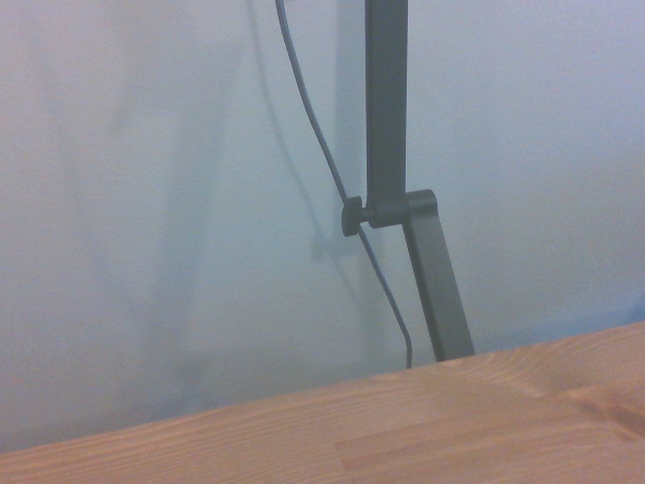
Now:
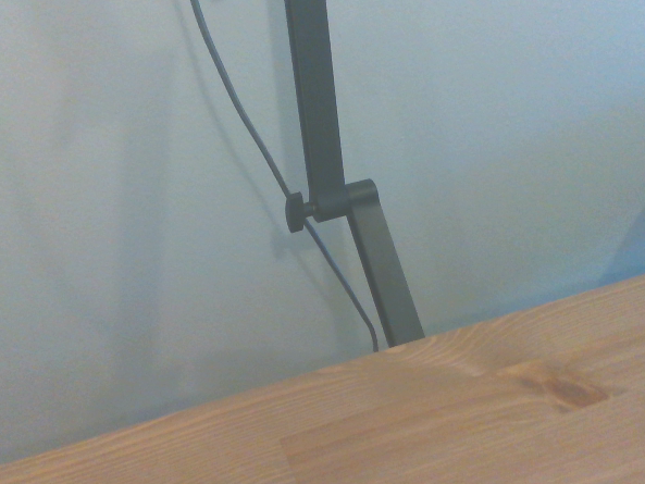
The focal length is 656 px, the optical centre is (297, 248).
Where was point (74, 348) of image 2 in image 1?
[105, 334]
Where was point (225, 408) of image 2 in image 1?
[279, 406]
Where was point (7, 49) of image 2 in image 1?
[76, 28]
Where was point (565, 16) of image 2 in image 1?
[629, 44]
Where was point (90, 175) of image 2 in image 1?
[143, 162]
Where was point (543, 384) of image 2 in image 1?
[605, 411]
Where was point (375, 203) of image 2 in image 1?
[433, 214]
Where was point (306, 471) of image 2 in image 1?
[362, 478]
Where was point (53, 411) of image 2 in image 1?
[77, 396]
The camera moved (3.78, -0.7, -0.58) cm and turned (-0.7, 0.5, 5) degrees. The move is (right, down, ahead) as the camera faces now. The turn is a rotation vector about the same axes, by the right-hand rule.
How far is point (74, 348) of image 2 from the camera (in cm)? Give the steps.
Match in image 1: (105, 334)
Lens distortion: small
With the camera's turn undone = (105, 334) rotated by (0.7, -0.5, -5) degrees = (107, 343)
Shift in x = 107 - 74 = 33 px
Pixels from centre = 107 - 297 = -190 px
Depth = (focal length × move right - pixels from centre × move ahead) / shift = (656 × 3.78 - (-190) × (-0.58)) / 33 = (2479.68 - 110.2) / 33 = 2369.48 / 33 = 71.8 cm
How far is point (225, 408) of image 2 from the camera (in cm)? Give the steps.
Match in image 1: (279, 406)
Lens distortion: small
With the camera's turn undone = (279, 406) rotated by (0.7, -0.5, -5) degrees = (287, 399)
Shift in x = 287 - 225 = 62 px
Pixels from centre = 287 - 297 = -10 px
Depth = (focal length × move right - pixels from centre × move ahead) / shift = (656 × 3.78 - (-10) × (-0.58)) / 62 = (2479.68 - 5.8) / 62 = 2473.88 / 62 = 39.9 cm
